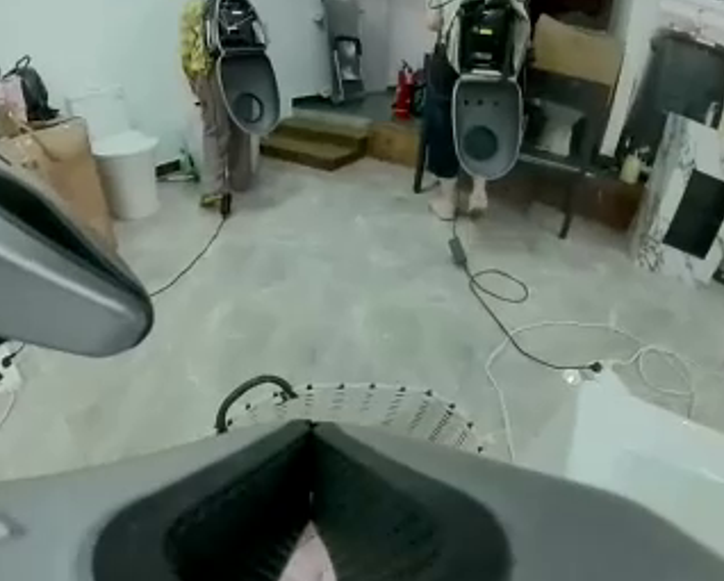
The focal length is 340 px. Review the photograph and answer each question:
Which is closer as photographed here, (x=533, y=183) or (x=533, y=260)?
(x=533, y=260)

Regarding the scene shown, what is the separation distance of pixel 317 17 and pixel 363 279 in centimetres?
308.1

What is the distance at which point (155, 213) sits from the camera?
1.788m

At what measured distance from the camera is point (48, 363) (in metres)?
0.894

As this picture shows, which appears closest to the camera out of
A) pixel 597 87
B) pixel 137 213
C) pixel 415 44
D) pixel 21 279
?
pixel 21 279

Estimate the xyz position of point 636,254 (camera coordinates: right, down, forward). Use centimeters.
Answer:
(159.0, -17.3, 175.5)

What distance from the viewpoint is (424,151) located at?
2.059m

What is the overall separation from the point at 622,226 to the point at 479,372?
1835 mm

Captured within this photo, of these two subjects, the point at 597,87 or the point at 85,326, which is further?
the point at 597,87

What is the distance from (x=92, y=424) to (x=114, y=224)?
4.330 ft

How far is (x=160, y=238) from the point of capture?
5.170 feet

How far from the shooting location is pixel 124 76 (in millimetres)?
1637

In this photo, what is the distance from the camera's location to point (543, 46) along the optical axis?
175.8cm

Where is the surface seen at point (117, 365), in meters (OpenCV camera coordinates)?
(-0.778, 0.262, 0.944)

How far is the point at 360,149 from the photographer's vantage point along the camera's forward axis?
2.708m

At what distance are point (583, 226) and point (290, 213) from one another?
1853mm

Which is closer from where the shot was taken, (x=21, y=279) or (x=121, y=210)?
(x=21, y=279)

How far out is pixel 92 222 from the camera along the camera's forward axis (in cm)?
127.0

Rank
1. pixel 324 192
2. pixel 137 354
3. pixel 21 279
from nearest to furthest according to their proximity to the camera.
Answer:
pixel 21 279
pixel 137 354
pixel 324 192

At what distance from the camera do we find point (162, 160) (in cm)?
216.6

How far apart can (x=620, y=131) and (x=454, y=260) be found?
1.661 metres

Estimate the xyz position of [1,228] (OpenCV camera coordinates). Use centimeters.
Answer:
(-10.9, -1.6, 7.1)

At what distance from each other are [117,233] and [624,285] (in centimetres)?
264.6
